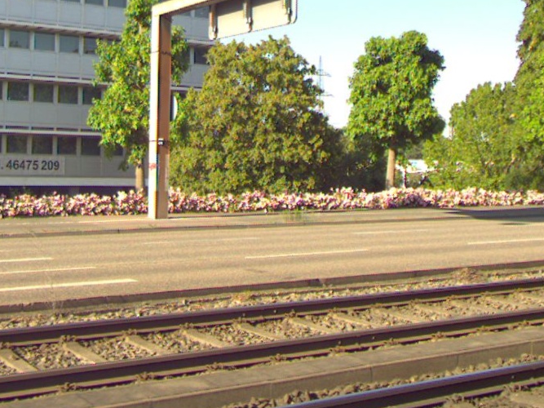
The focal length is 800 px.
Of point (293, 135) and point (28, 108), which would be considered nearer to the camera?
point (293, 135)

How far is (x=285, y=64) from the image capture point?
4588 cm

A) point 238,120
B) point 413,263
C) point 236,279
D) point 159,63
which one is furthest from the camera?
point 238,120

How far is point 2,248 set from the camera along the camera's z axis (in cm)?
1418

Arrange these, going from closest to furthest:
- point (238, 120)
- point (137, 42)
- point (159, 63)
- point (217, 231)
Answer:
point (217, 231)
point (159, 63)
point (137, 42)
point (238, 120)

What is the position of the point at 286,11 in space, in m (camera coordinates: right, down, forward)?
(0.31, -4.28, 18.58)

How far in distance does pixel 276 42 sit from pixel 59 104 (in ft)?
56.7

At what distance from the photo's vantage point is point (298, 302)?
30.9 feet

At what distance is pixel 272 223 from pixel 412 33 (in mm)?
13289

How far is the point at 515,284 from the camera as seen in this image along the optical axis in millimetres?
11757

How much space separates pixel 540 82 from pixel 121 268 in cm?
3181

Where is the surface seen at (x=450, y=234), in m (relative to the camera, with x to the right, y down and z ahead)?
(3.83, 0.61, 18.51)

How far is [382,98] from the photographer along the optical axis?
1219 inches

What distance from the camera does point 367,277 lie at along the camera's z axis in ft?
38.1

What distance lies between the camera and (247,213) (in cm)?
2338

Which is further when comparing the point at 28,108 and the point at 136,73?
the point at 28,108

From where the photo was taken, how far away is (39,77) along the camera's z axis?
52535mm

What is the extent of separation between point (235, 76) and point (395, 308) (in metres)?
41.2

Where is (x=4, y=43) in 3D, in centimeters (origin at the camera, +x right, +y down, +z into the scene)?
(-1773, -1017, 5098)

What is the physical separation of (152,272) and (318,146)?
3251cm

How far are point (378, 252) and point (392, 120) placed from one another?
57.3 feet

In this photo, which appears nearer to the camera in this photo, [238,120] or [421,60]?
[421,60]

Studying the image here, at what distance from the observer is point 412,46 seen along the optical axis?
104ft
